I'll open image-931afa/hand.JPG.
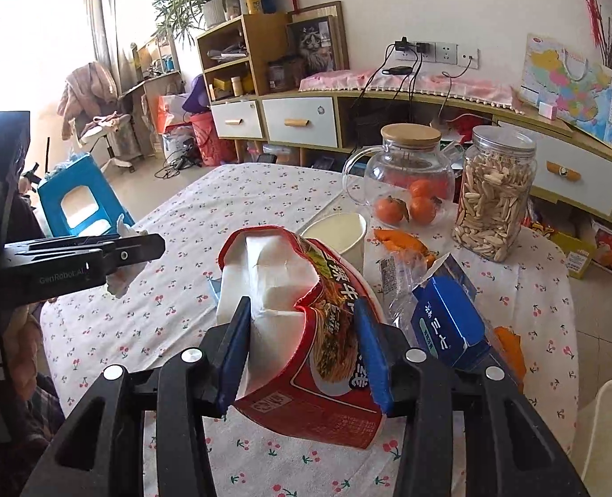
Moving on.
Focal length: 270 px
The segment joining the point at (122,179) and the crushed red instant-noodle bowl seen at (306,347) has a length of 249 centimetres.
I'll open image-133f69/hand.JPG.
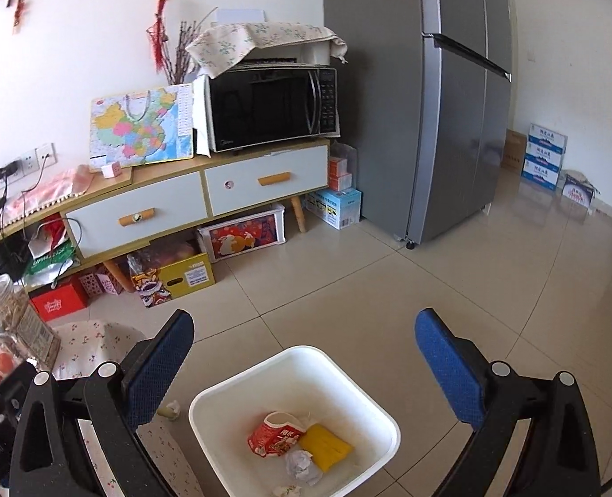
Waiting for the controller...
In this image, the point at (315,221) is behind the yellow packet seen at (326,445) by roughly 83 centimetres.
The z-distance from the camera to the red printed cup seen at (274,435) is 43 centimetres.
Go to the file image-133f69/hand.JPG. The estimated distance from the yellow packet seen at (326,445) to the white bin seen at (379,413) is 22 centimetres.
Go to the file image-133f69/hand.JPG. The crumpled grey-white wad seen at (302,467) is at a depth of 37 centimetres.
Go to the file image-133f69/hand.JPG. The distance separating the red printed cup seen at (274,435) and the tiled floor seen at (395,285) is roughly 64 centimetres.
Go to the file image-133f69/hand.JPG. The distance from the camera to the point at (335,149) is 112 centimetres.
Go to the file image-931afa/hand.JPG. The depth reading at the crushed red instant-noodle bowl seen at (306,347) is 9 centimetres.
